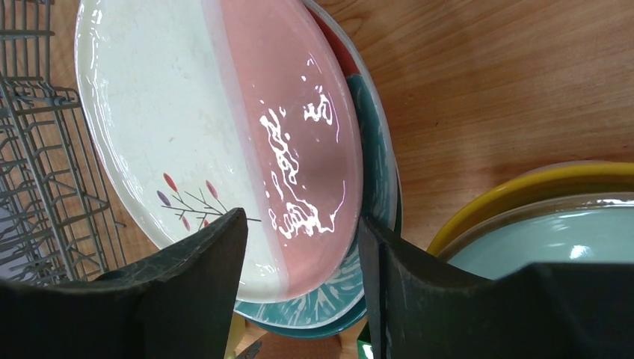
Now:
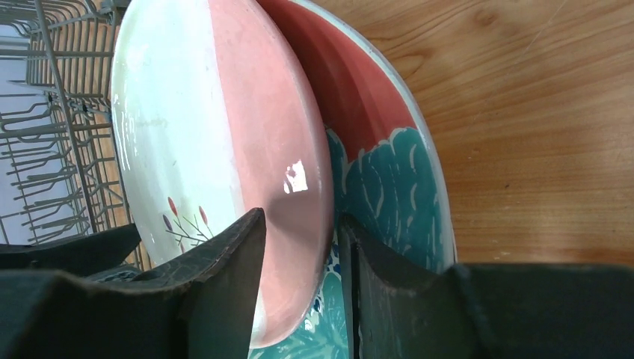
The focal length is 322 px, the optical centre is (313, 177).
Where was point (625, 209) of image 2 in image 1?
[519, 129]
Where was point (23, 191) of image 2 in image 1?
out of view
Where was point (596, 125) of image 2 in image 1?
[496, 65]
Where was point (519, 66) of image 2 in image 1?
[438, 22]
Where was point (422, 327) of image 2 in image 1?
on the gripper
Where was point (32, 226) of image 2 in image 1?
out of view
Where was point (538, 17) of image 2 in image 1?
out of view
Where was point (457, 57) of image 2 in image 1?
[389, 17]
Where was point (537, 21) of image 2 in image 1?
out of view
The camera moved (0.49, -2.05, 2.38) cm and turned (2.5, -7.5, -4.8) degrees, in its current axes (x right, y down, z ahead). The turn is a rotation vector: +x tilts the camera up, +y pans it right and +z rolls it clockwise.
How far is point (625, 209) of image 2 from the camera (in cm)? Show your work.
Match in image 1: (519, 129)
Lens distortion: small
Without the rotation = (519, 129) rotated by (-2.5, 7.5, 4.8) degrees = (586, 160)
Disparity in y = 160 − 209 = -49 px
Pixels from centre = 160 − 177 = -17 px
Depth = (focal length × move down − pixels from centre × move ahead) / disparity = (322 × (-2.05) − (-17) × 2.38) / (-49) = (-660.1 − (-40.46)) / (-49) = -619.64 / (-49) = 12.6 cm
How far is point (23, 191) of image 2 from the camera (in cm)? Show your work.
Match in image 1: out of view, so can't triangulate
Depth by eye ≈ 68.6 cm
